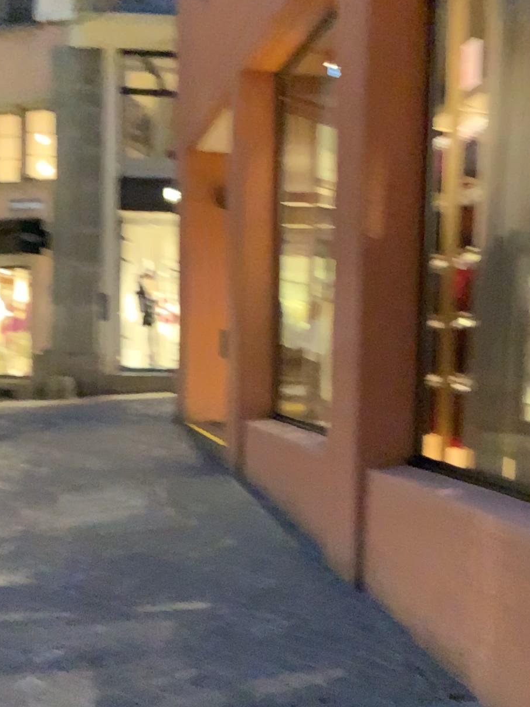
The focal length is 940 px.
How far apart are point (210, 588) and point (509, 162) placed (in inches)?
91.6

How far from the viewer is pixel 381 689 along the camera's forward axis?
3201mm

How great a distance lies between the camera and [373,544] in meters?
4.18

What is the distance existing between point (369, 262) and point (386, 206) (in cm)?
27

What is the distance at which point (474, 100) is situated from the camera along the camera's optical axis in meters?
4.41

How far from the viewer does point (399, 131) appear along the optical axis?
4.40 metres

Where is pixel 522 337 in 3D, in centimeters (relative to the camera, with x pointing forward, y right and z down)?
(380, 104, -6)

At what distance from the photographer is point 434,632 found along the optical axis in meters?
3.55

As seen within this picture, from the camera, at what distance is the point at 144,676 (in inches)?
132

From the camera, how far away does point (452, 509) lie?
342cm

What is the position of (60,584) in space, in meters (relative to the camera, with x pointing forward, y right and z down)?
(4.48, -0.98, 1.11)

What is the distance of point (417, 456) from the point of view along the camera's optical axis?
429 cm

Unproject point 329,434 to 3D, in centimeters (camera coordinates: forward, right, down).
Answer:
(470, 32, 41)

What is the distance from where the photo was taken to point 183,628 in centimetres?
385
